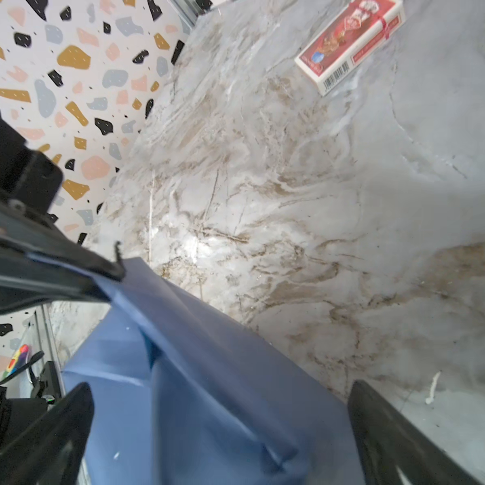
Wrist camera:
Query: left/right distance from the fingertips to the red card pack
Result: 14 cm to the right.
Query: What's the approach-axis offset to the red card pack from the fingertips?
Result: 25 cm.
